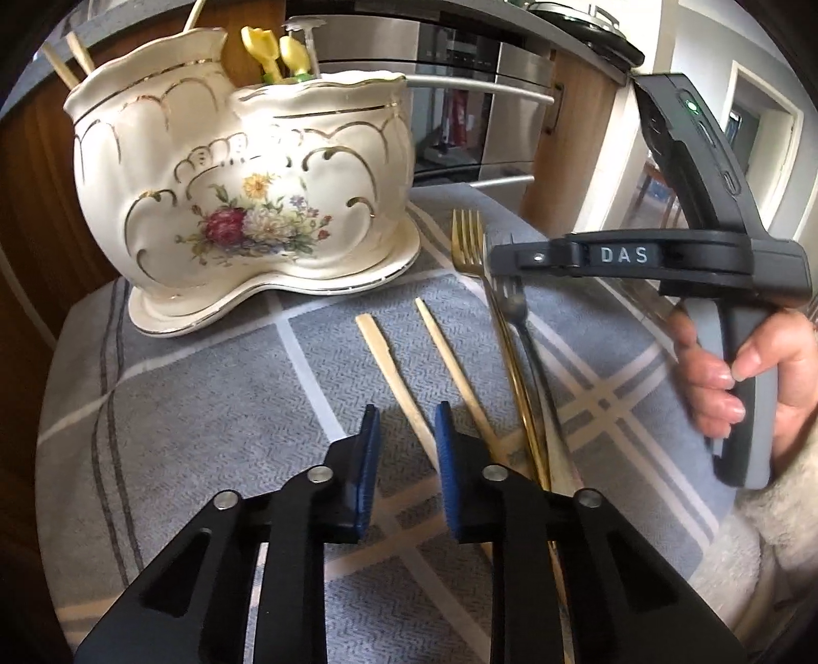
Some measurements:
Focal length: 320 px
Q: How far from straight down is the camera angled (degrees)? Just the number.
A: 41
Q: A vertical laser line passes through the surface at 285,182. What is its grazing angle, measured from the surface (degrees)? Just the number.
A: 8
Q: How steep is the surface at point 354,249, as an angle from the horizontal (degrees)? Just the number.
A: 74
